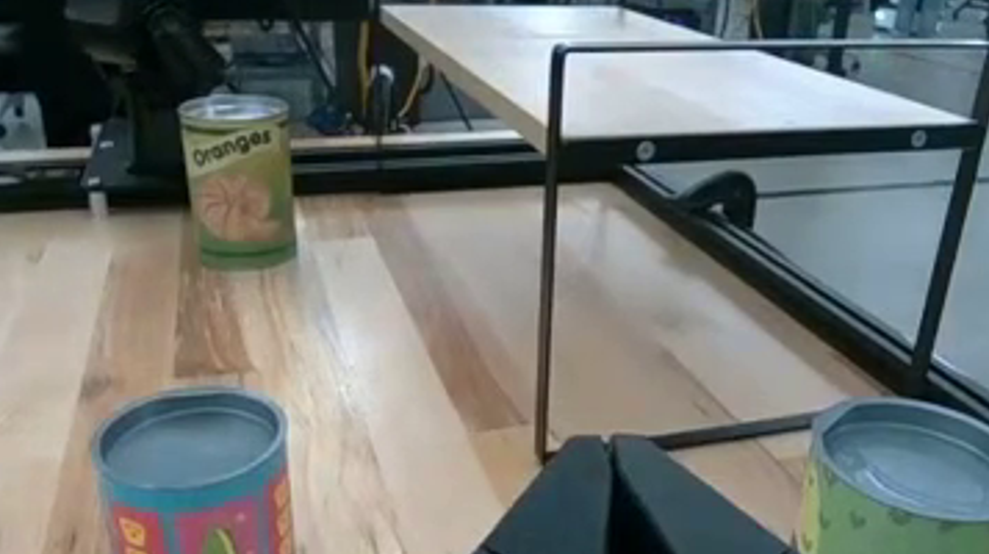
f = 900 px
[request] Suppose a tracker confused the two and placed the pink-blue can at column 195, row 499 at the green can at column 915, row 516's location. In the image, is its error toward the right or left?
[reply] Right
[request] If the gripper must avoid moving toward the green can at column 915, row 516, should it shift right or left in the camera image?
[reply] Left
